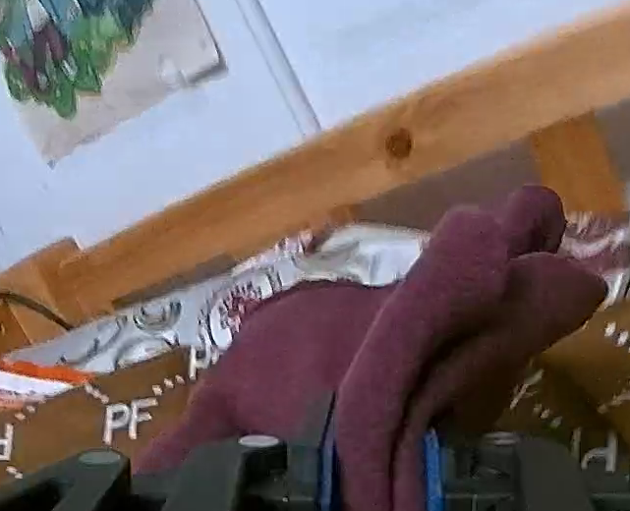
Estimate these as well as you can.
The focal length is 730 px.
The distance from the camera to the maroon garment at (467, 298) is six inches.
The distance from the camera to the spot at pixel (210, 124) is twenty-five inches.
The distance from the camera to the spot at pixel (327, 257) is twenty-one inches.
The distance from the camera to the spot at pixel (261, 202) is twenty-two inches.
The distance from the camera to the spot at pixel (36, 41) is twenty-seven inches.
The distance from the camera to the spot at pixel (576, 190) is eighteen inches.
